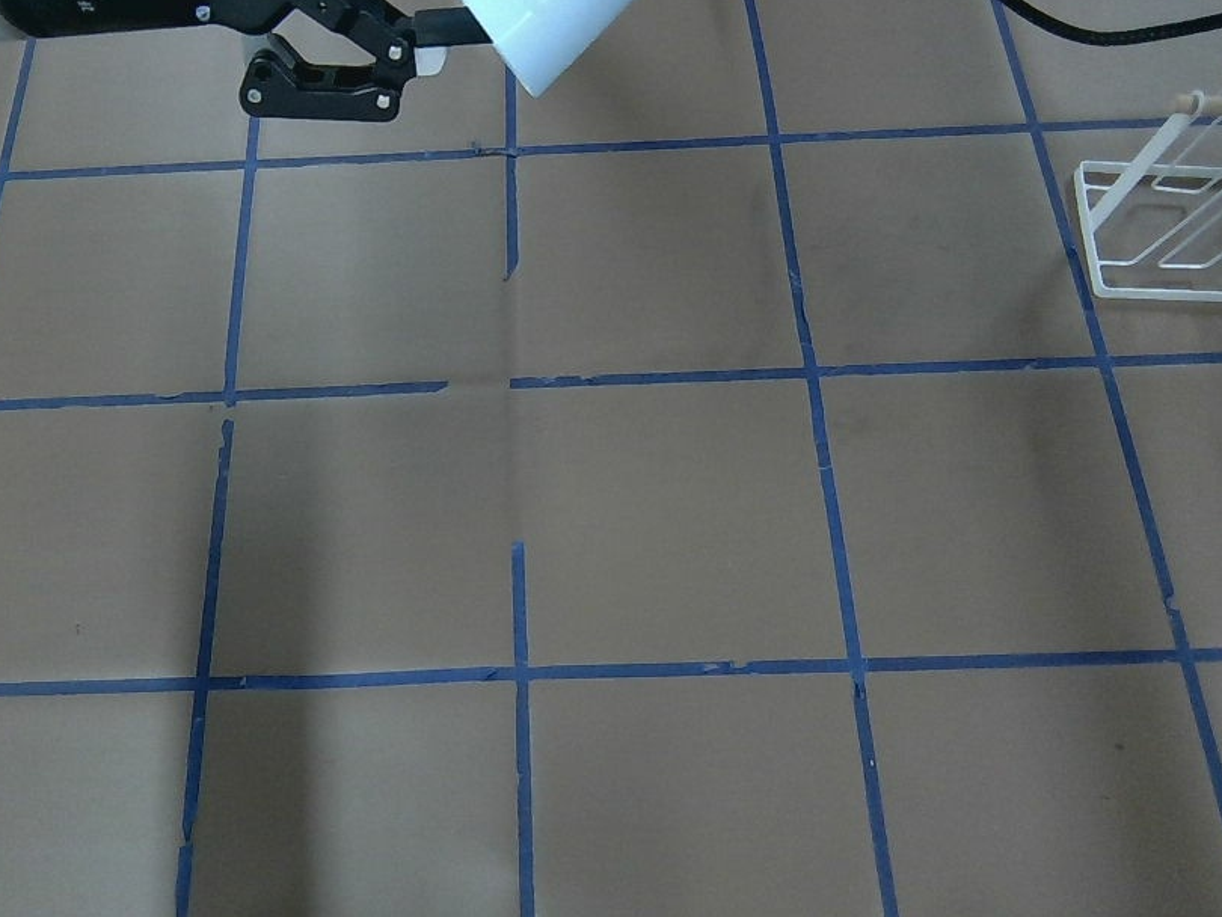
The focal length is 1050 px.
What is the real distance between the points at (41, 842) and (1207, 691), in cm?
84.1
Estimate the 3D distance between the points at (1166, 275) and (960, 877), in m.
0.529
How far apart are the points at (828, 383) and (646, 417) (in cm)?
15.3
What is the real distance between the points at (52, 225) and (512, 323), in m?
0.444
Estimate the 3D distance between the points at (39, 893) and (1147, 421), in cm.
90.7
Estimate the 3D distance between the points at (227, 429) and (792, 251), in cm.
50.9
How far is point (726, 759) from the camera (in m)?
0.753
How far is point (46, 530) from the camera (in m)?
0.856
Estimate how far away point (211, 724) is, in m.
0.782
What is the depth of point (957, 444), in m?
0.840
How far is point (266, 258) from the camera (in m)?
0.948
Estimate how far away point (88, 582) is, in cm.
83.3
